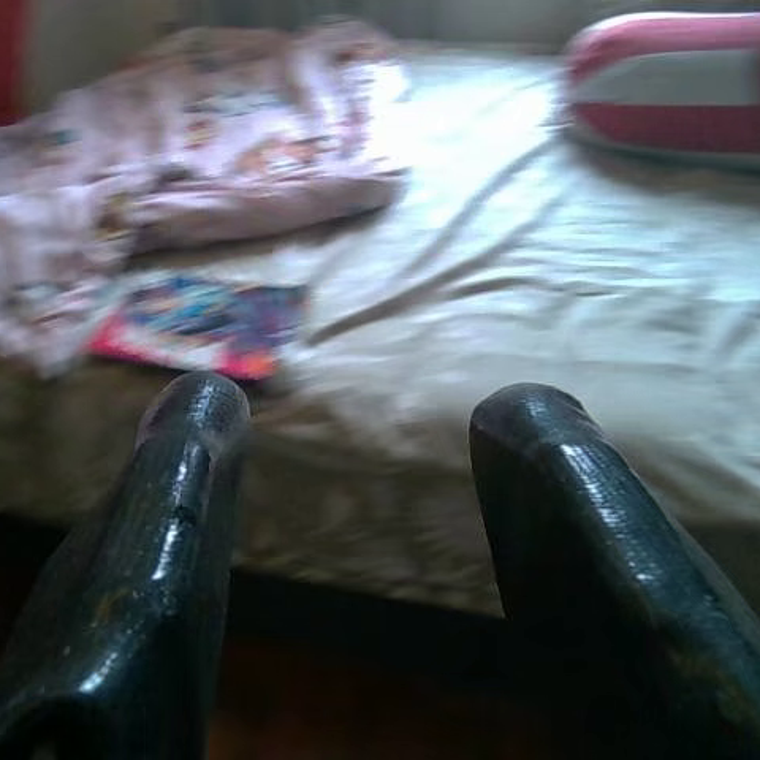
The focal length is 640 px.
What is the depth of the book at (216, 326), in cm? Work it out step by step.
True size ≈ 20.5 cm
Opposite edges: (111, 315), (292, 335)
Size in pixels = √((292 - 111)² + (335 - 315)²) = 182 px
Depth = focal length × true size / size in pixels = 640 × 20.5 / 182 = 72.1 cm
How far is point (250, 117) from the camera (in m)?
1.164
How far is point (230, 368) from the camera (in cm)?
62.5
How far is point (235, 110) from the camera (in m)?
1.200
